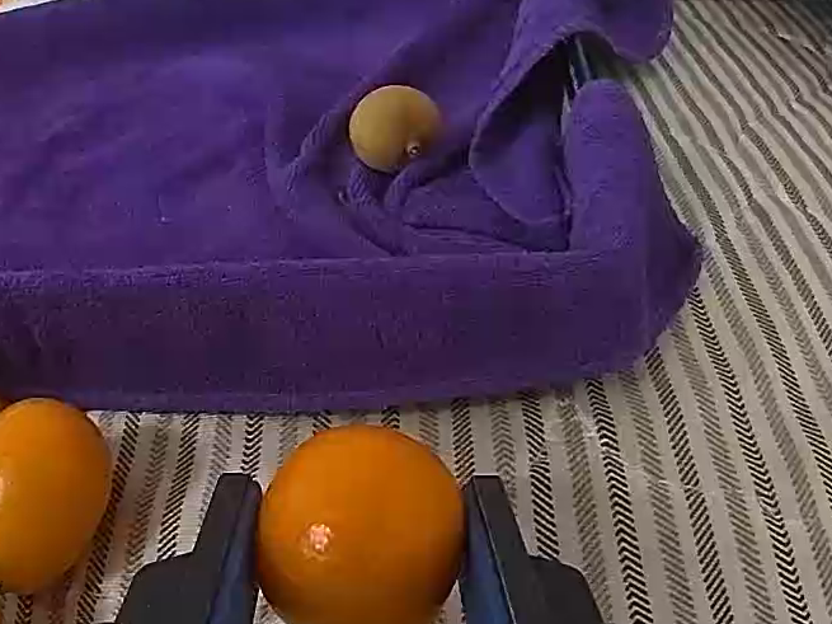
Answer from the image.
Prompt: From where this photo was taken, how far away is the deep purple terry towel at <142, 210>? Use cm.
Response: 24.5 cm

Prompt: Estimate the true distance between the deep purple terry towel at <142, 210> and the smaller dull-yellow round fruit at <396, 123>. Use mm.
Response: 86 mm

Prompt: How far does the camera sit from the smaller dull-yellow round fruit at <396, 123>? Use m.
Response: 0.226 m

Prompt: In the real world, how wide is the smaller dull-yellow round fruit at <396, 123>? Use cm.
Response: 2.8 cm

